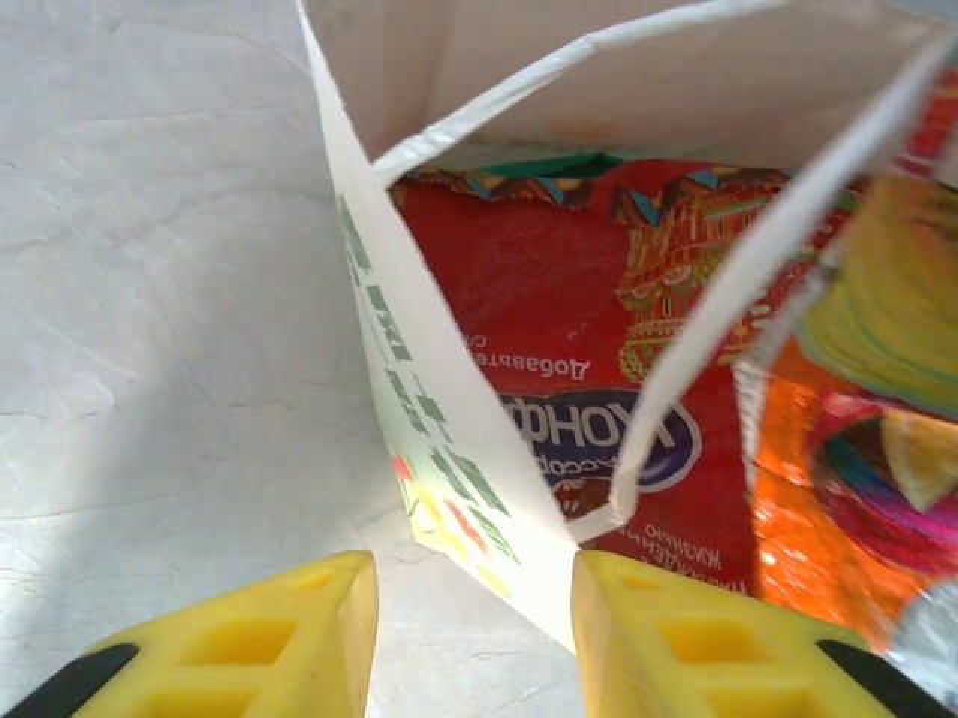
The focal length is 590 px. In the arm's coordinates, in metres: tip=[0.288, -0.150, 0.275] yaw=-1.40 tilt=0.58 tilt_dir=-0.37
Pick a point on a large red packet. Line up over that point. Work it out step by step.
Large red packet: at (554, 314)
Spot straight below the gripper: (328, 435)
Offset right in the picture ≈ 0.058 m
Offset up in the picture ≈ 0.054 m
Picture right, in the arm's axes = (cos(yaw), sin(yaw)) = (cos(-1.40), sin(-1.40)) = (0.170, -0.985)
Picture up, in the arm's axes = (-sin(yaw), cos(yaw)) = (0.985, 0.170)
Move = offset right × picture right + offset up × picture up = 0.058 × (0.170, -0.985) + 0.054 × (0.985, 0.170) = (0.063, -0.048) m
Target = tip + move = (0.288, -0.150) + (0.063, -0.048) = (0.351, -0.198) m
Distance to move = √(0.063² + (-0.048)²) = 0.079 m
Lined up before the move (within 0.02 m)? 0.079 ≥ 0.02, so no
